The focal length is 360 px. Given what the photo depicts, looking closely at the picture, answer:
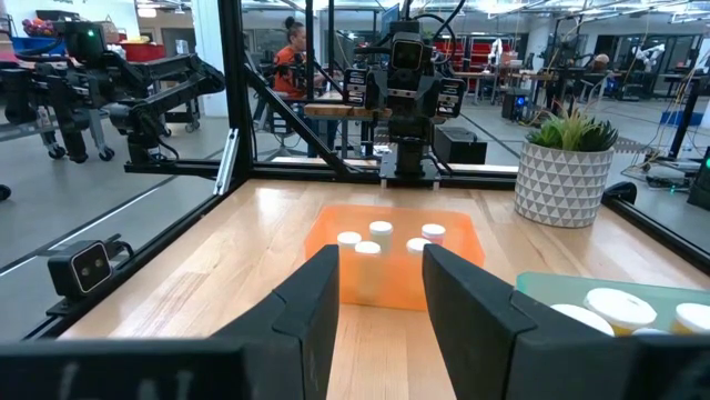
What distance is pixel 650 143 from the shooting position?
3.991 m

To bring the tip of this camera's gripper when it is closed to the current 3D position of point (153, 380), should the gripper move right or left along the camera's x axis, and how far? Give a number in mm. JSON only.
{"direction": "left", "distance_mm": 30}

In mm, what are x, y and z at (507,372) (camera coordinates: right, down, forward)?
(27, 30, 62)

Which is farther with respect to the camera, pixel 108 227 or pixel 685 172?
pixel 685 172

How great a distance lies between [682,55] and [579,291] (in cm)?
604.8

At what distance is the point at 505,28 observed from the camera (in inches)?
192.64

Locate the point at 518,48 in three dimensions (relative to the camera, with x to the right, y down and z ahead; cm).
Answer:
(227.8, -211.4, 493.3)

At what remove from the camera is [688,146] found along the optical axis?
148.94 inches

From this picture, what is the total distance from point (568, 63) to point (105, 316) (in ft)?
18.437

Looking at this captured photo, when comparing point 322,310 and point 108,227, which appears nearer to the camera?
point 322,310

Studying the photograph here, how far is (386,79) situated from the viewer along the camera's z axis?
0.532 meters

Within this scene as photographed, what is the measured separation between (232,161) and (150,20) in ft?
15.171

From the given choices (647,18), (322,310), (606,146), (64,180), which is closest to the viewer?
(322,310)

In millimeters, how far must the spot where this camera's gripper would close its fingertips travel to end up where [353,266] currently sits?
263

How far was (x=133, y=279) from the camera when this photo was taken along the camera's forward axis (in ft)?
1.396

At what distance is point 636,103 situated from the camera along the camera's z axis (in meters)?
5.136

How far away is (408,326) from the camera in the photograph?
0.361 m

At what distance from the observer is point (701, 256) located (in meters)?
0.475

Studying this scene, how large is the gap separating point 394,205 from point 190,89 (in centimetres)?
62.2

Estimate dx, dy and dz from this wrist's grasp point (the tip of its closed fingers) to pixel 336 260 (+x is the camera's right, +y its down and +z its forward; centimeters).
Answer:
(-1.5, -0.3, -1.5)

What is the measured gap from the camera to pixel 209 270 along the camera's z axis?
0.446 meters

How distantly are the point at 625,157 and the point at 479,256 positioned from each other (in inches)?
176.06

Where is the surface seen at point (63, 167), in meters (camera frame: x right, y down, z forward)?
(-2.897, -0.342, 3.552)

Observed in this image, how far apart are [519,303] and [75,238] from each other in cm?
280.5

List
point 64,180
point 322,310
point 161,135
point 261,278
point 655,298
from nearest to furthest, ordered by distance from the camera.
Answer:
point 322,310
point 655,298
point 261,278
point 161,135
point 64,180

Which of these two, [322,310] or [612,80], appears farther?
[612,80]

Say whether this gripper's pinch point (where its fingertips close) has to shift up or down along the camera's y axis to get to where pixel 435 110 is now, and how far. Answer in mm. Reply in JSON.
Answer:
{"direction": "up", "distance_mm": 157}
